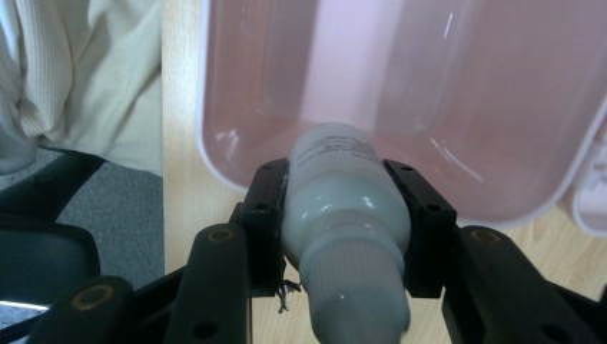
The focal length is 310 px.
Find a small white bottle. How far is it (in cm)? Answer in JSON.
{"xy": [347, 222], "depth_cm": 6.8}
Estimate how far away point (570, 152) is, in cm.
13.0
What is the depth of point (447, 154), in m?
0.226
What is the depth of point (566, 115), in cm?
13.8
